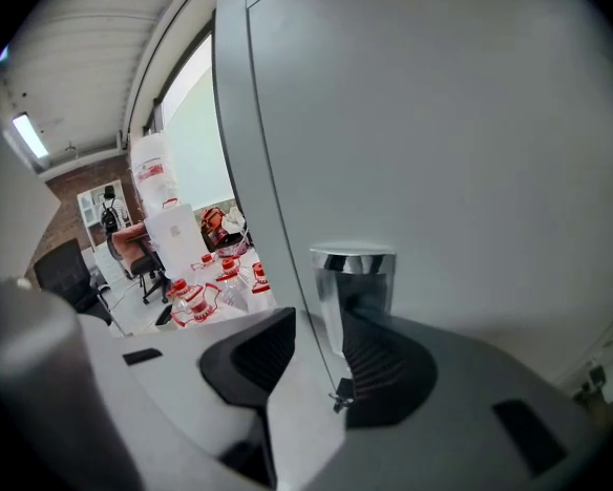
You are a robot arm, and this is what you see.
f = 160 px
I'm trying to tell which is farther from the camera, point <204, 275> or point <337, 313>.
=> Point <204, 275>
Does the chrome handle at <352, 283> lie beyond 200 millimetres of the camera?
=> No
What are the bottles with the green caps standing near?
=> The bottles' caps are red, not green, and they stand near a big pale panel.
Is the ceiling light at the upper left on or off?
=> It appears to be on, as it is glowing white.
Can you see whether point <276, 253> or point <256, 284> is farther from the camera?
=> Point <256, 284>
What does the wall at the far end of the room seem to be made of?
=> It seems to be made of brick.
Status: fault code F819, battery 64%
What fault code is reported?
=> F819
